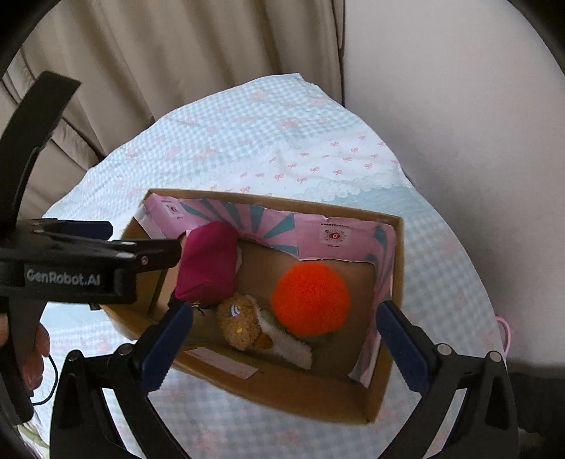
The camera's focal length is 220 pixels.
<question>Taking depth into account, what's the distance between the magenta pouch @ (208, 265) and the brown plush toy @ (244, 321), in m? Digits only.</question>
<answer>0.074</answer>
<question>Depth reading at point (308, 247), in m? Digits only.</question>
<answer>0.238</answer>
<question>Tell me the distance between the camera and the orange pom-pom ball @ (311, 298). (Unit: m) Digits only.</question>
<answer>0.186</answer>
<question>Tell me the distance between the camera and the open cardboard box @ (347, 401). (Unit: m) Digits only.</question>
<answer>0.124</answer>
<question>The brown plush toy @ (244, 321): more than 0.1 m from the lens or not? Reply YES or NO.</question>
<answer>YES</answer>
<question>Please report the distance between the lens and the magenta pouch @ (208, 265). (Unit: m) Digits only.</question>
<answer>0.232</answer>
